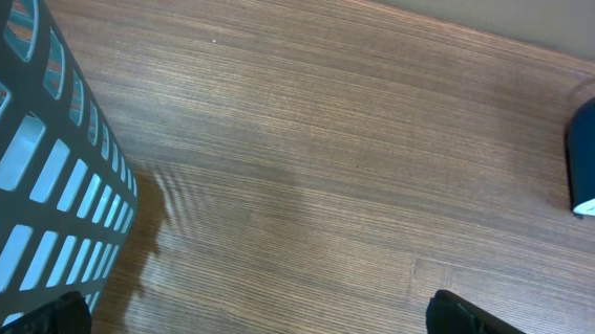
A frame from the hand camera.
Which direction and how far sideways to align the fingertips with the grey slotted basket at (x=32, y=187)? -> 89 millimeters left, more or less.
My camera shows the grey slotted basket at (x=32, y=187); should I move up or down in this frame to point straight at it? -> Looks like up.
Quick one: depth of the grey slotted basket at (x=32, y=187)? -> The depth is 133 millimeters.
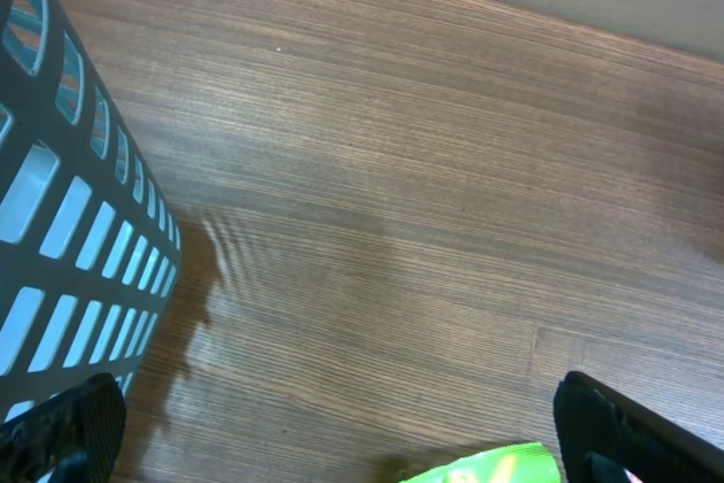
Which direction and how far sideways to align the fingertips with the grey slotted basket at (x=89, y=289)? -> 102 millimeters left, more or less.
Quick one: depth of the grey slotted basket at (x=89, y=289)? -> The depth is 177 millimeters.
